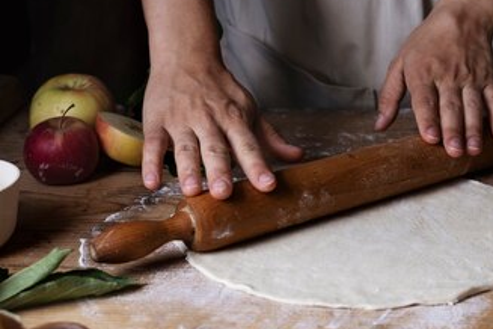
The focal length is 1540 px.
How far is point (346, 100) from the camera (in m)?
1.693
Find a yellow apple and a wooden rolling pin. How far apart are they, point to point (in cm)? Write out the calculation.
Yellow apple: pixel (70, 98), depth ≈ 147.8 cm
Wooden rolling pin: pixel (317, 190), depth ≈ 130.9 cm
Gap in the image plane ≈ 25.0 cm
Depth gap = 147.8 − 130.9 = 16.9 cm
Total distance = √(gap in the image plane² + depth gap²) = √(25.0² + 16.9²) = 30.2 cm
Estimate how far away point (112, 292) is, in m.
1.193
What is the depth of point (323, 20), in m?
1.686
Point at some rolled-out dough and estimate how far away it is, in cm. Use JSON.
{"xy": [391, 252], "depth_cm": 127.1}
